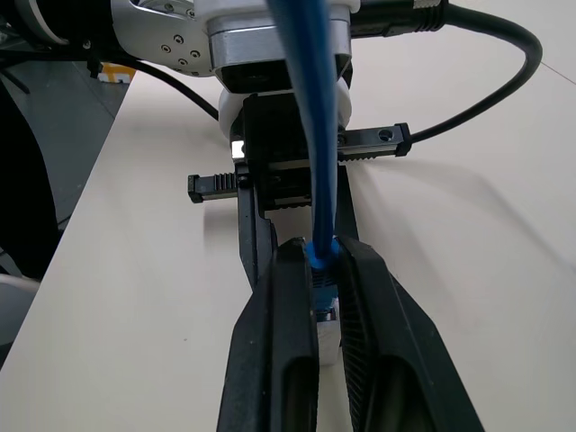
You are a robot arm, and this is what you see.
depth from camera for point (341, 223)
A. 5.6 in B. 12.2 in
A
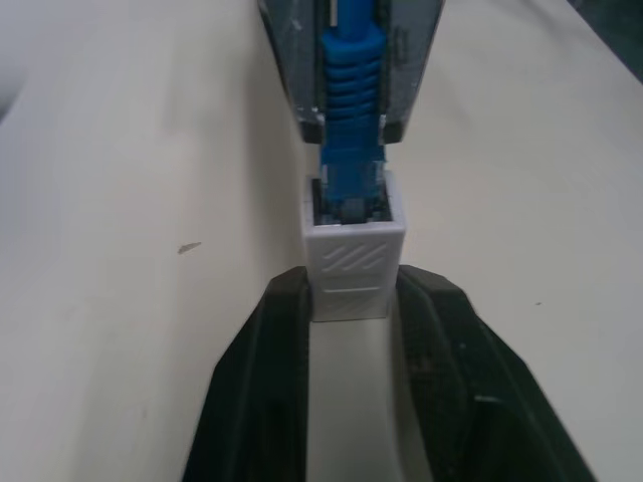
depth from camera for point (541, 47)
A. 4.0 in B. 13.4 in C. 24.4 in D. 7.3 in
D
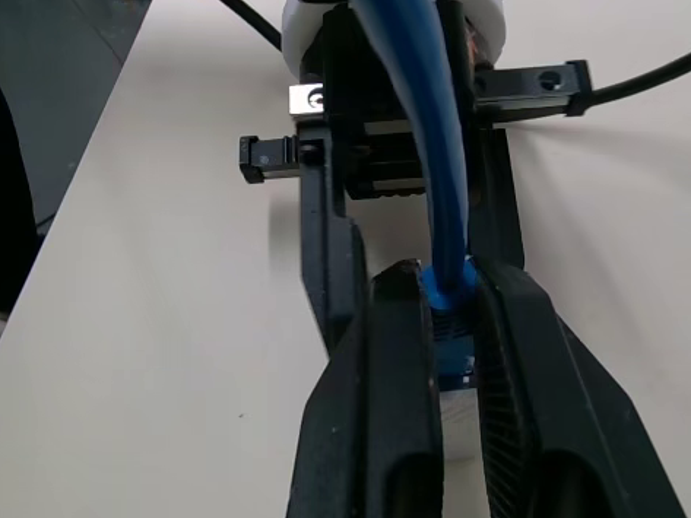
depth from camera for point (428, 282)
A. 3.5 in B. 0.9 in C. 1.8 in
A
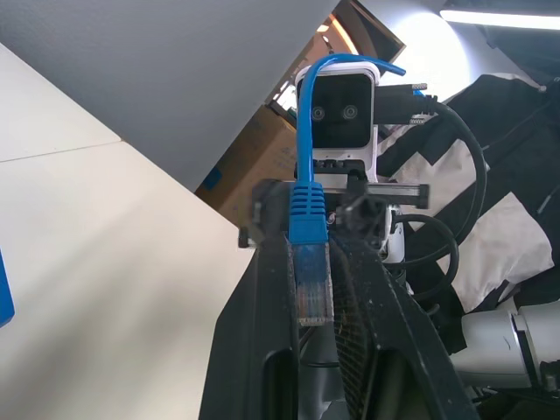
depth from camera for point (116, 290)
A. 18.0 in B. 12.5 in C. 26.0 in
B
